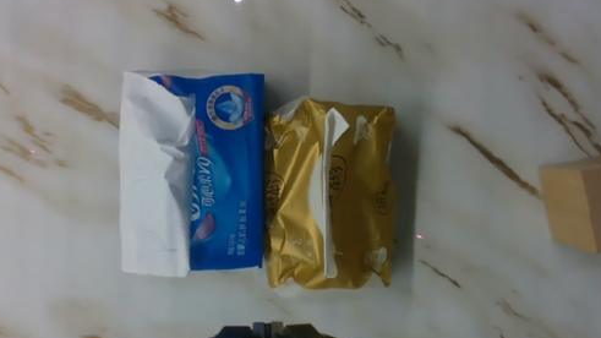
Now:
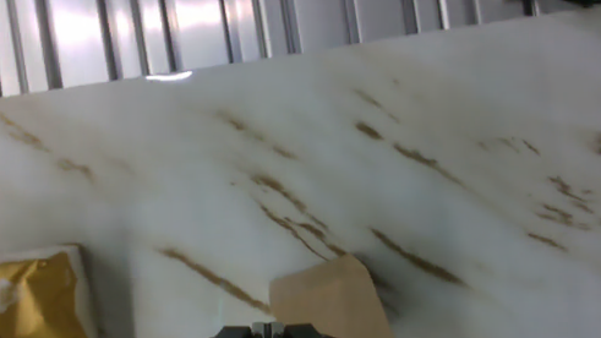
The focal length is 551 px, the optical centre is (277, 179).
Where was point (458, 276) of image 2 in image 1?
out of view
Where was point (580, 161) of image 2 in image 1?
out of view
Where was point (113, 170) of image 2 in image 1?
[420, 51]
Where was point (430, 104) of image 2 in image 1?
out of view
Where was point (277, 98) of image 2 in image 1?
[571, 9]
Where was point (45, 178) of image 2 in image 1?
[363, 49]
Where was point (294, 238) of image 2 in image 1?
[565, 133]
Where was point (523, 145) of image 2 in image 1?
out of view
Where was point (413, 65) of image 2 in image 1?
out of view
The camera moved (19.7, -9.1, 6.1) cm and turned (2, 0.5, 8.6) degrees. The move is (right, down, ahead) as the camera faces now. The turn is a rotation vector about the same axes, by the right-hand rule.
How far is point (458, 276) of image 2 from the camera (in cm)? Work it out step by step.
Match in image 1: out of view, so can't triangulate
Estimated depth ≈ 36.7 cm
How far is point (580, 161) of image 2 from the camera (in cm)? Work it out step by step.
Match in image 1: out of view, so can't triangulate
Estimated depth ≈ 36.9 cm
